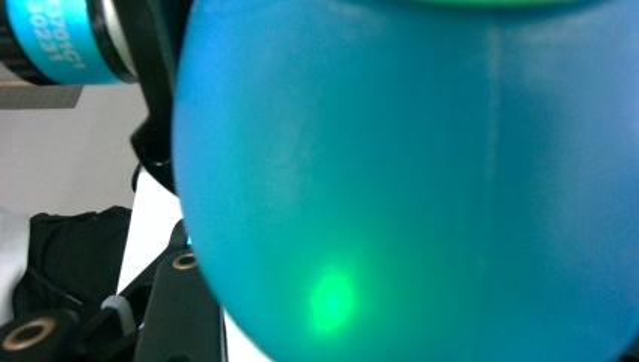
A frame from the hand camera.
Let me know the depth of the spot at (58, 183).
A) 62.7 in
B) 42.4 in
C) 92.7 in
B
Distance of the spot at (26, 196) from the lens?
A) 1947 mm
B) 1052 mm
B
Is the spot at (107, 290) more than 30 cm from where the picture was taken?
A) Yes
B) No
A
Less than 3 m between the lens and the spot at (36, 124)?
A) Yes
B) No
A
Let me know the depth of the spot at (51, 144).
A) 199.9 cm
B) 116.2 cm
B
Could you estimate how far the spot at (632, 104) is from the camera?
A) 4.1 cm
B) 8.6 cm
A
